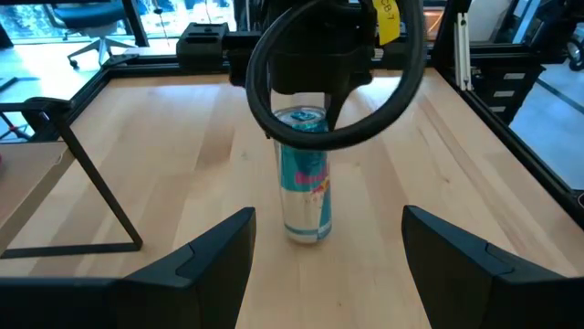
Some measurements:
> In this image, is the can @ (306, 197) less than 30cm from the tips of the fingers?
Yep
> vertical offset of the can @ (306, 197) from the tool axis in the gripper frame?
Down 6.7cm
